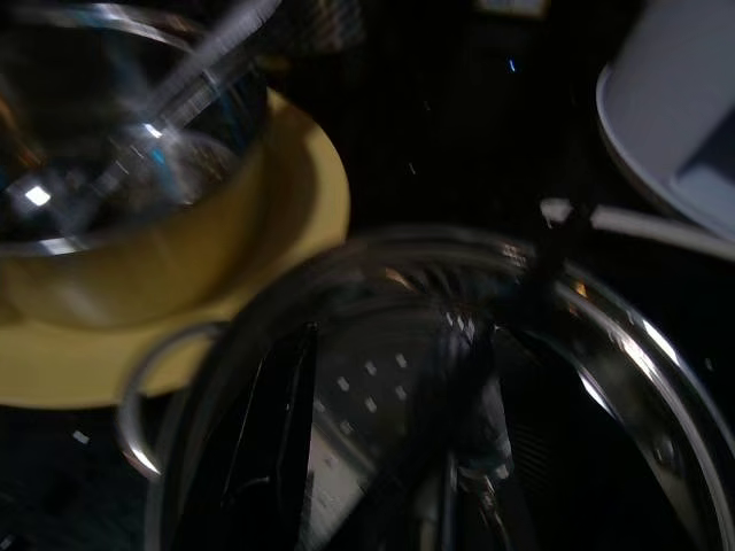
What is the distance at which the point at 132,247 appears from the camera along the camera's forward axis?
162mm

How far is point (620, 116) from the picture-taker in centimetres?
30.5

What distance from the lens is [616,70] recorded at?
316 mm

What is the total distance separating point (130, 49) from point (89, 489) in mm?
191

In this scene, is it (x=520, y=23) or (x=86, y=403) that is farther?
(x=520, y=23)

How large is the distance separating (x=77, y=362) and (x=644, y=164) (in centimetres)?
31.3

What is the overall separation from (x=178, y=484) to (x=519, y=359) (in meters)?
0.086

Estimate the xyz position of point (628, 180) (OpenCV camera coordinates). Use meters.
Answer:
(0.162, -0.055, 0.281)

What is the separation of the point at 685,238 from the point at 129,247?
269 millimetres

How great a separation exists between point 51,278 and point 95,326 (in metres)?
0.033

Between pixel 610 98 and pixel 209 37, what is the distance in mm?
266

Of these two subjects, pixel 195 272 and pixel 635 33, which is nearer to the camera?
pixel 195 272

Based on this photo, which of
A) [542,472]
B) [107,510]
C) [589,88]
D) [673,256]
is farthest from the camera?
[589,88]

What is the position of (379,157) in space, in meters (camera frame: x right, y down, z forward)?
(0.009, -0.070, 0.290)

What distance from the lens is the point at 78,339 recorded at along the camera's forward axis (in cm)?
18.6

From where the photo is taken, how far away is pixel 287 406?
0.077m

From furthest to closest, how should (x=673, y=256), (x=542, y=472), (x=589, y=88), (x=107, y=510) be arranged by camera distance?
(x=589, y=88) > (x=673, y=256) > (x=107, y=510) > (x=542, y=472)

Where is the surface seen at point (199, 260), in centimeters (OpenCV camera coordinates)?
(-6.8, -0.4, 18.9)

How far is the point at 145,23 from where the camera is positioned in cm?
21.2

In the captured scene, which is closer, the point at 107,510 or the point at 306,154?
the point at 107,510

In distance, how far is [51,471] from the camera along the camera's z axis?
16.8cm

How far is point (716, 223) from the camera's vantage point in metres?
0.250

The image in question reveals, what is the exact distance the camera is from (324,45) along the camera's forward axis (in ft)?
1.016
